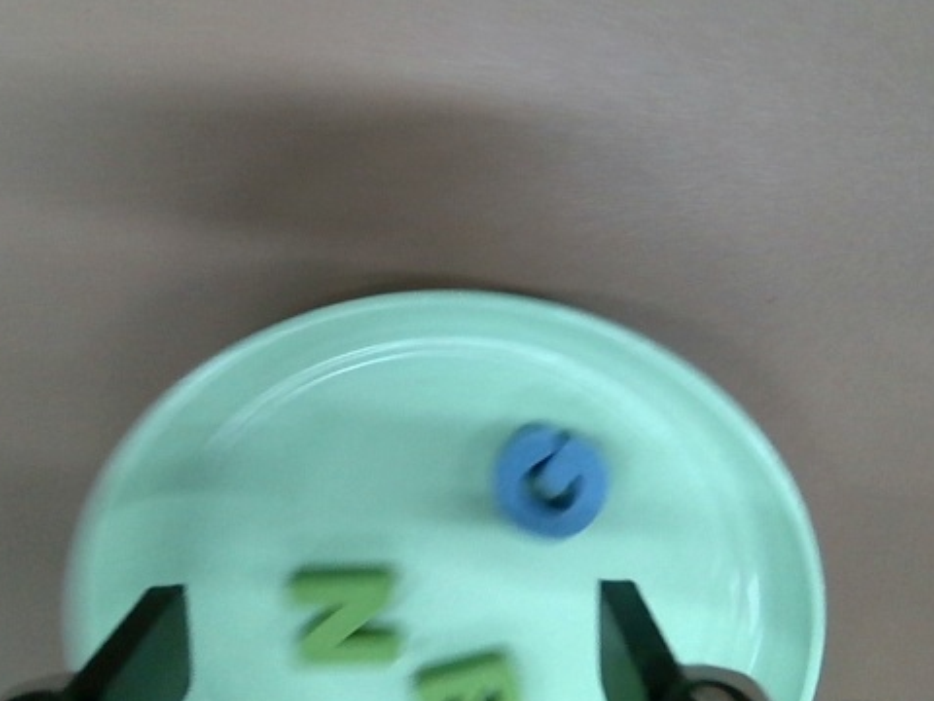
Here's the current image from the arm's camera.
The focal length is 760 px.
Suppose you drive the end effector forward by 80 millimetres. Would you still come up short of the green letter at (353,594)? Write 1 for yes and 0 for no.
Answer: 0
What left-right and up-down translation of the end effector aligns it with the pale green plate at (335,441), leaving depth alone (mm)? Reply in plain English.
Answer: Move 18 millimetres to the left and 23 millimetres up.
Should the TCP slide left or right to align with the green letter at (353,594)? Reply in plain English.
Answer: For the green letter at (353,594), it's left.
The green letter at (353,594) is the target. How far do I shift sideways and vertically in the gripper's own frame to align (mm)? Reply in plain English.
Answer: In the end effector's frame, pointing the fingers straight at the green letter at (353,594) calls for a shift of 14 millimetres to the left and 23 millimetres down.
